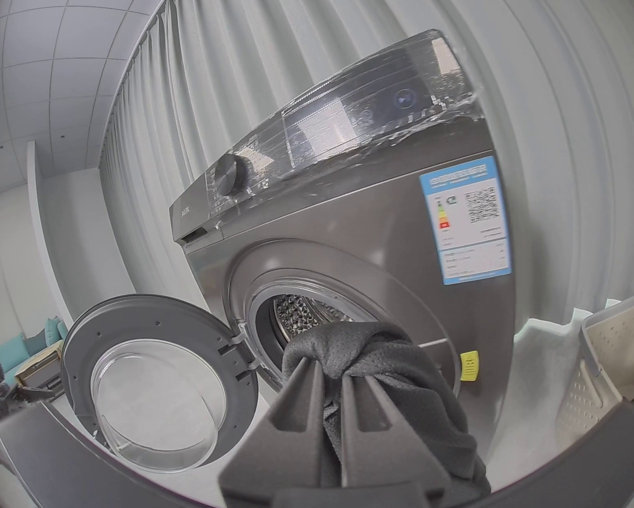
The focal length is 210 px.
How far from the camera would you say the spot at (x=243, y=63) is in m? Digits only.
0.751
Depth-wise, how much farther is the spot at (x=471, y=316) than the spot at (x=463, y=99) in m? Digits only.
0.071
Let me know whether the spot at (x=507, y=239) is farther from the camera than 0.35 metres. Write 1 for yes and 0 for no.
0
From the camera, how far is the spot at (x=217, y=409) in m? Digits only.
0.396
Of the two, the spot at (x=266, y=129) and the spot at (x=305, y=75), which one is farther back?
spot at (x=305, y=75)
What is the direct line distance between the spot at (x=507, y=239) and the spot at (x=471, y=316) in m? Digits only.
0.089
If you measured straight from the spot at (x=305, y=75) to the spot at (x=463, y=99) with a ruler, what would you get in m? Digits only.
0.858
